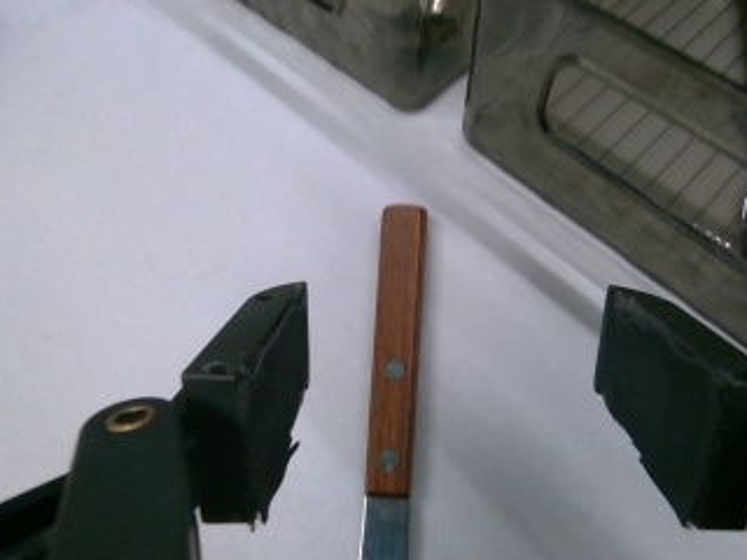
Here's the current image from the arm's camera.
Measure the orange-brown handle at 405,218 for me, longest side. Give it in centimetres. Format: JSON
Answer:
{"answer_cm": 9.7}
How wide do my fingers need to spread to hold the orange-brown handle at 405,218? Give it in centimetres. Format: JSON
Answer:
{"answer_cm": 1.4}
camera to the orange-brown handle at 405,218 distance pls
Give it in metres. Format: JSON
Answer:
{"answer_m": 0.181}
